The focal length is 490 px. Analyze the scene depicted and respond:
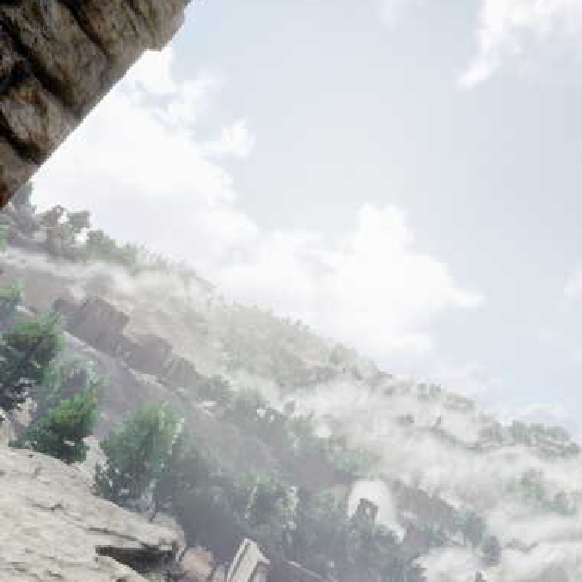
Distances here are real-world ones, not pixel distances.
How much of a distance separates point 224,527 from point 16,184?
59041 mm

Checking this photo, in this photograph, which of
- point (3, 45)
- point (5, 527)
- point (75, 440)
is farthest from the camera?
point (75, 440)

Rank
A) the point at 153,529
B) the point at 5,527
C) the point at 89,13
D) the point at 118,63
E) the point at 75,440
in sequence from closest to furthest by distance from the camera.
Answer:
1. the point at 89,13
2. the point at 118,63
3. the point at 5,527
4. the point at 153,529
5. the point at 75,440

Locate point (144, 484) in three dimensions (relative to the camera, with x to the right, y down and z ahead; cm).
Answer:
(-1387, 1855, 5260)

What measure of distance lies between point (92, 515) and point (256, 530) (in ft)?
153

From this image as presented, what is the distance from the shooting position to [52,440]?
32.2 m

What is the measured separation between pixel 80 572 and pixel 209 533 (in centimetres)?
5136

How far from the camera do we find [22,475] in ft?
40.9

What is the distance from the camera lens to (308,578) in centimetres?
5032

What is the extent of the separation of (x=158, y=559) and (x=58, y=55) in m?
15.2

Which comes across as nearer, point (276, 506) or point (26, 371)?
point (26, 371)

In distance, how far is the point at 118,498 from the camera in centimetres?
4117

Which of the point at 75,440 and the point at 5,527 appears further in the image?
the point at 75,440

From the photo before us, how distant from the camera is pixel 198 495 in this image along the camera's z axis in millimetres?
56312

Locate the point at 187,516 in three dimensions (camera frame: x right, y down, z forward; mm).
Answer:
(-10245, 23075, 55745)

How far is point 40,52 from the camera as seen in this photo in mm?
2355

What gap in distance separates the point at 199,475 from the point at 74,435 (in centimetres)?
3058

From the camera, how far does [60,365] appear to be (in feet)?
204

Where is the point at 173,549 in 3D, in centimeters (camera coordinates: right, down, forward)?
(-334, 757, 1614)

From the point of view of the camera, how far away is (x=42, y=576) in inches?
328

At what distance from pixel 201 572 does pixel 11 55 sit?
7042 cm

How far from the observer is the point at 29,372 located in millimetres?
41607

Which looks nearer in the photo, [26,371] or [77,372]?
[26,371]
